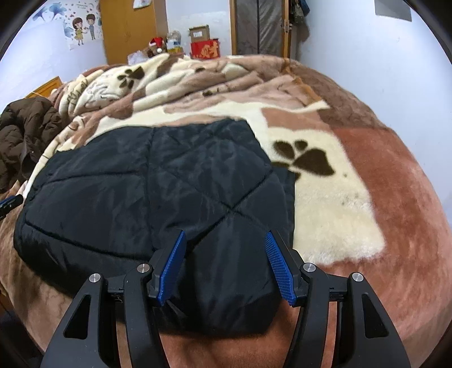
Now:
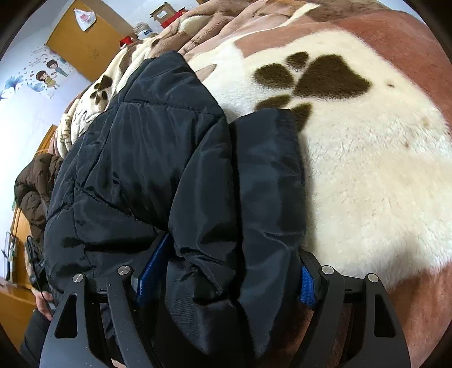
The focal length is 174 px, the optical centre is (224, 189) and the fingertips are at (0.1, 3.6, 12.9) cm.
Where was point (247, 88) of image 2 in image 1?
[267, 150]
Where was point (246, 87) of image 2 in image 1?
[266, 149]
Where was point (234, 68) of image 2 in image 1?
[260, 132]
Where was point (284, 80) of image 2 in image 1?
[289, 154]
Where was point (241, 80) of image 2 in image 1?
[264, 143]
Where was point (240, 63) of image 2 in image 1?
[264, 130]
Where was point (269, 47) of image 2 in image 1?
[286, 127]
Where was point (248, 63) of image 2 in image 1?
[270, 133]
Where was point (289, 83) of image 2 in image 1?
[292, 158]
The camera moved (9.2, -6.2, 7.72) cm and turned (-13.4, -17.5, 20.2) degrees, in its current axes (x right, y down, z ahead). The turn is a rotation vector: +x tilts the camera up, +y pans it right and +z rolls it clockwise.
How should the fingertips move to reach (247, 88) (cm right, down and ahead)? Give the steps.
Match in image 1: (267, 150)
Lens distortion: significant, but it mostly cancels in the depth
With the camera's turn undone = (267, 150) rotated by (13.4, 17.5, -20.2) degrees = (308, 69)
Shift in x = 308 - 247 = 61 px
Pixels from centre = 308 - 224 = 84 px
Depth = (focal length · move right - pixels from centre · move ahead) / shift = (174 · 9.2 - 84 · 7.72) / 61 = (1600.8 - 648.48) / 61 = 952.32 / 61 = 15.6 cm
Right of the camera ≈ 2.4 cm
Down from the camera ≈ -10.4 cm
Offset = (right, down, depth) - fingertips = (2.4, -10.4, 15.6) - (0.1, 3.6, 12.9) = (2.3, -14.0, 2.7) cm
Between the fingers? no
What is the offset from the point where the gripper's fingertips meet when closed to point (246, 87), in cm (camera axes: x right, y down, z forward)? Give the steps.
Match in image 1: (266, 149)
Lens distortion: significant, but it mostly cancels in the depth
With the camera's turn undone = (266, 149) rotated by (13.4, 17.5, -20.2) degrees = (306, 69)
Shift in x = 306 - 246 = 60 px
Pixels from centre = 306 - 224 = 82 px
Depth = (focal length · move right - pixels from centre · move ahead) / shift = (174 · 9.2 - 82 · 7.72) / 60 = (1600.8 - 633.04) / 60 = 967.76 / 60 = 16.1 cm
Right of the camera ≈ 2.3 cm
Down from the camera ≈ -10.9 cm
Offset = (right, down, depth) - fingertips = (2.3, -10.9, 16.1) - (0.1, 3.6, 12.9) = (2.2, -14.5, 3.2) cm
Between the fingers? no
